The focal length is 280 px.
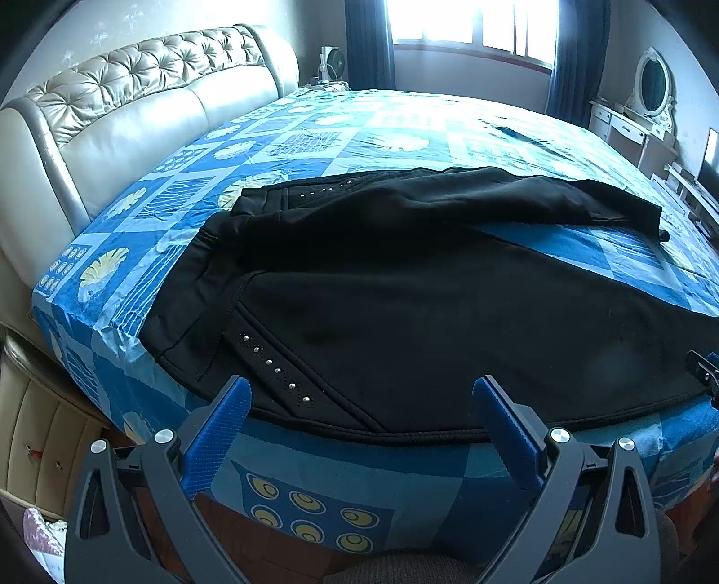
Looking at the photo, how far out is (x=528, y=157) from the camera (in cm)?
49.1

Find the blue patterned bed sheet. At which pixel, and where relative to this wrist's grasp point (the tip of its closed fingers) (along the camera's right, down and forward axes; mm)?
[279, 139], offset (-215, -458, 481)

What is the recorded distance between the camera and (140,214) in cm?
42.1

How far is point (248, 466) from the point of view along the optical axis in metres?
0.15

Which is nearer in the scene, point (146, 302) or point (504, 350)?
point (504, 350)

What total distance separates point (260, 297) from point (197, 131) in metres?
0.97

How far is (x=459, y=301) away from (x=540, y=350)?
83mm

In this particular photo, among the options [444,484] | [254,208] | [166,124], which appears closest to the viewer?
[444,484]

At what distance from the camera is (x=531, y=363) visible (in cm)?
17.9

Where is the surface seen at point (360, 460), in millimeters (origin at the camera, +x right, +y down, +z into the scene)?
(-1, 103, 154)

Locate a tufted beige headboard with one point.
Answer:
(134, 103)

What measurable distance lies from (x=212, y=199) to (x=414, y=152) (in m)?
0.39

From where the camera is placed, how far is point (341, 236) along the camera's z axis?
27.4 cm

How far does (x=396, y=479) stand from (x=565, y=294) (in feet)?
0.76

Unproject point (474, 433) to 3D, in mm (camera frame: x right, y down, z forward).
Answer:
(72, 85, 150)

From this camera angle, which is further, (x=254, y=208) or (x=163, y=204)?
(x=163, y=204)

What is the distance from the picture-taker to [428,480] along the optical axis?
14.3cm

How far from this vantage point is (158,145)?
60.9 centimetres

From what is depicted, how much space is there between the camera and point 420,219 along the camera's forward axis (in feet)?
0.90
